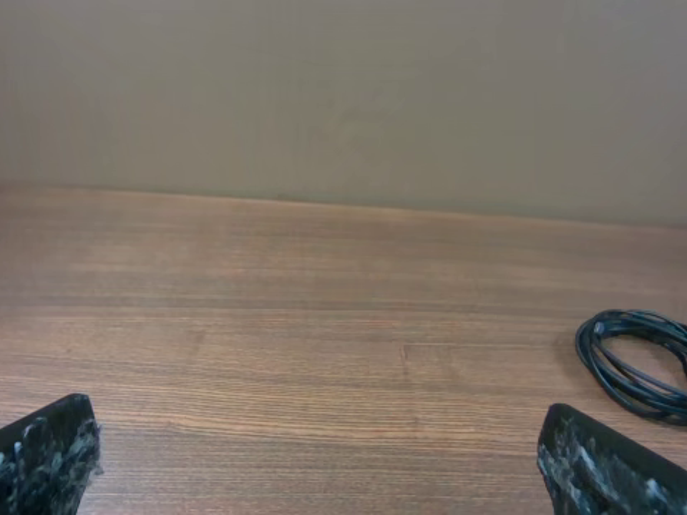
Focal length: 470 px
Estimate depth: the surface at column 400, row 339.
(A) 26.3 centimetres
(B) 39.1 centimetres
(B) 39.1 centimetres
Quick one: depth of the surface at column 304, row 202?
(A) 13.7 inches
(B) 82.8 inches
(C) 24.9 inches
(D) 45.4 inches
(C) 24.9 inches
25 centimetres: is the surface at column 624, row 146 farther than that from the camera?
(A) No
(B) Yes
(B) Yes
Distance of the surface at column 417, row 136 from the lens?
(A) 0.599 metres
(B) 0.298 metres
(A) 0.599 metres
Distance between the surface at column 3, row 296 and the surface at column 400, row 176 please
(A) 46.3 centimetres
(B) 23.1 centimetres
(A) 46.3 centimetres
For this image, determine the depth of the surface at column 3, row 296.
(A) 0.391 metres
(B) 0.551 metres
(A) 0.391 metres
